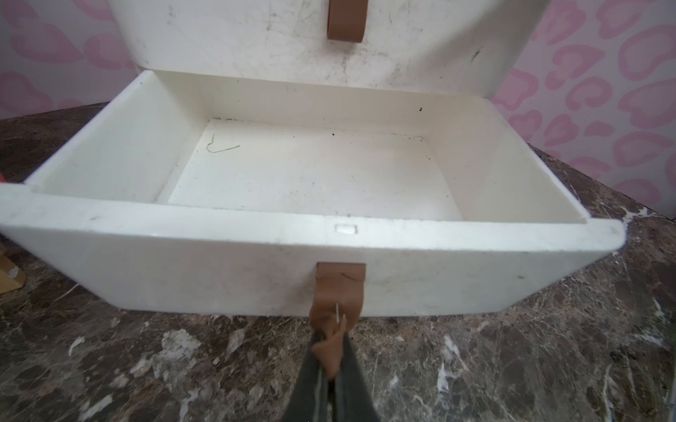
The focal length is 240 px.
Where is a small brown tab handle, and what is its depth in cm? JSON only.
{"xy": [346, 28], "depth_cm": 13.0}
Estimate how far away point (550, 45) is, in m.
0.464
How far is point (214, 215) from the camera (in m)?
0.082
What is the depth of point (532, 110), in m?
0.520
